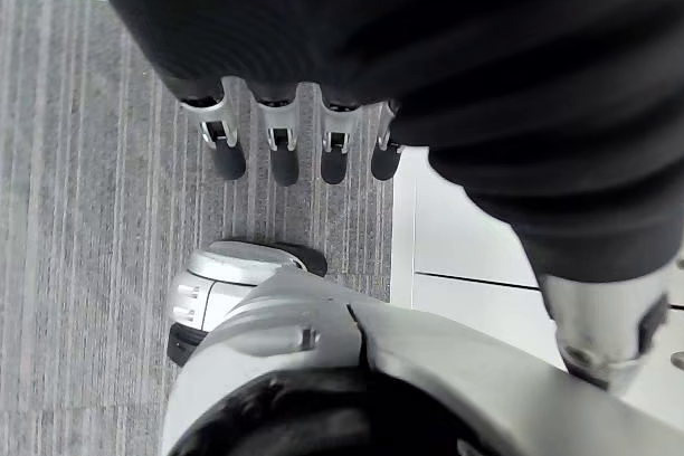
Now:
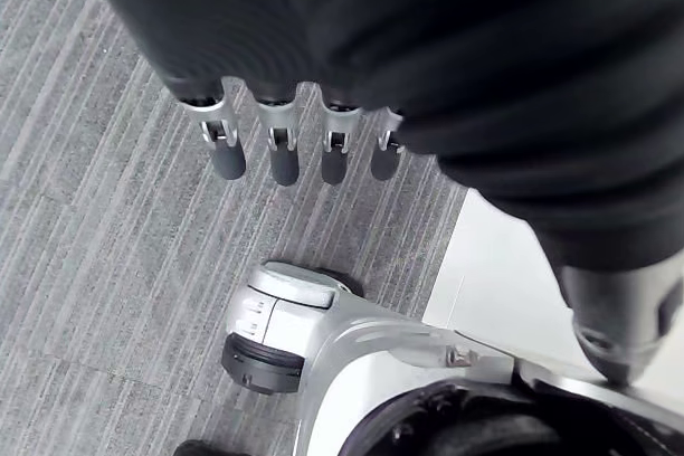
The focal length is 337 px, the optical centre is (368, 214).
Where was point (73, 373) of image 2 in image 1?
[60, 420]
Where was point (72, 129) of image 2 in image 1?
out of view
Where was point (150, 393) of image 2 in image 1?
[148, 412]
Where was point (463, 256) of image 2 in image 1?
[410, 181]
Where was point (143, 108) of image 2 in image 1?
[26, 130]
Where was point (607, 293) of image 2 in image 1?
on the gripper
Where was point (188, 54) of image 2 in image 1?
on the gripper
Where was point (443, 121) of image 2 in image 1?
on the gripper
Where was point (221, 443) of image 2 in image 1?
hidden
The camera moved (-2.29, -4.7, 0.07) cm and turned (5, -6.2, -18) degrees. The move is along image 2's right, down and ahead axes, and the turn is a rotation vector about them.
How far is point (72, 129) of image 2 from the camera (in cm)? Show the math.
In image 1: out of view, so can't triangulate
Estimated depth ≈ 52.9 cm
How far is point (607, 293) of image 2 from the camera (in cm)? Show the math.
In image 1: it moves with the camera, so can't triangulate
Estimated depth ≈ 9.7 cm
